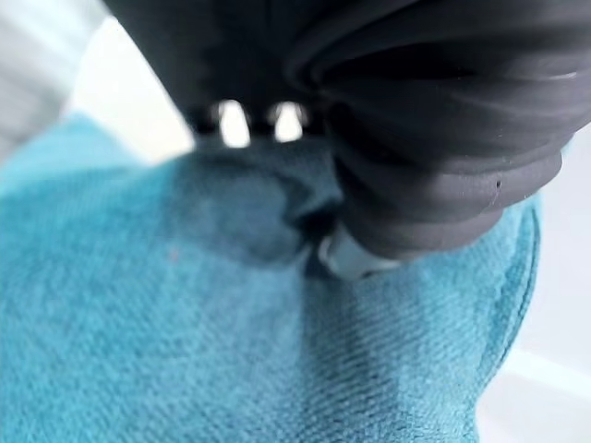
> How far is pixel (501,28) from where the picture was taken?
0.039 metres
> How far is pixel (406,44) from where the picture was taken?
0.048 metres
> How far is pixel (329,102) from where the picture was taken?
0.071 metres
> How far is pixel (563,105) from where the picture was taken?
0.046 metres
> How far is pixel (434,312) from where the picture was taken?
0.084 metres
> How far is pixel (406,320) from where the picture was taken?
0.082 metres
